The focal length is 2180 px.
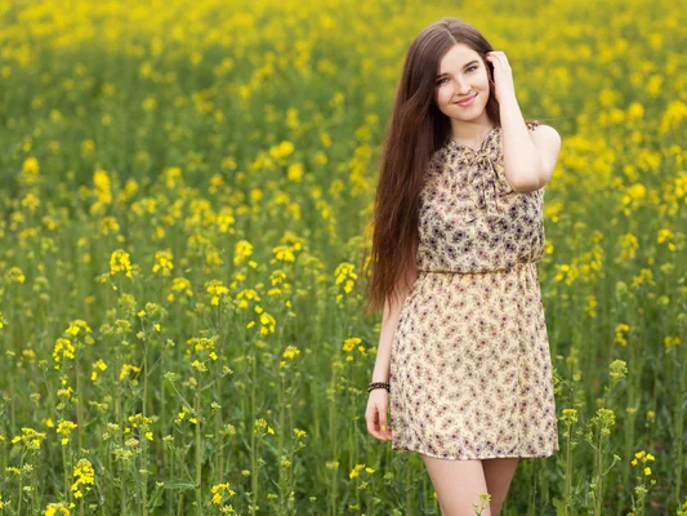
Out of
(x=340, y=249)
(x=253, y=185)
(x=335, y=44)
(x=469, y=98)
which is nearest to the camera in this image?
(x=469, y=98)

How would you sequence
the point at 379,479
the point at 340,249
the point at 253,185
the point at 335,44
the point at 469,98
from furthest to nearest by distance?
the point at 335,44 > the point at 253,185 > the point at 340,249 > the point at 379,479 > the point at 469,98

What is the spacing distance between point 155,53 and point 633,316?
15559 millimetres

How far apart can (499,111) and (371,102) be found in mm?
13950

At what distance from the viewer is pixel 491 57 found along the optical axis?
18.6 feet

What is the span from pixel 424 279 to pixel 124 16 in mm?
23276

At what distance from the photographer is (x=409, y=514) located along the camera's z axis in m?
6.51

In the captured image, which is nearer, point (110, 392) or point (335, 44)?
point (110, 392)

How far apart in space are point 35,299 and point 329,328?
194 centimetres

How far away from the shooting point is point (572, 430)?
6747mm

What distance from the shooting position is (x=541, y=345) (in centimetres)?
562

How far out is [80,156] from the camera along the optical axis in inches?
695

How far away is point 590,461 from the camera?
7846 millimetres

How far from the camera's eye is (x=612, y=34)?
25.1 m

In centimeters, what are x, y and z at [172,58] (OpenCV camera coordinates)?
(-183, -213, 2327)

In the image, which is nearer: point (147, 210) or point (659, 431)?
point (659, 431)

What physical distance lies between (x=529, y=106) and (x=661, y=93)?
1141mm

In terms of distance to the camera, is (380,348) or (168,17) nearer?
(380,348)

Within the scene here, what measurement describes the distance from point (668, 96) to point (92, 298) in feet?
27.5

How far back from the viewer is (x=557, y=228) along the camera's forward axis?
38.6 feet

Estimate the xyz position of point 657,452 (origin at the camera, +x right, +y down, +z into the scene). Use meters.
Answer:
(1.22, 0.75, 8.45)

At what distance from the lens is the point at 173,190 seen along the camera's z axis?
517 inches

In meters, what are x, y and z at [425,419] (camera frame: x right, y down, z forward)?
(0.21, 0.40, 5.43)
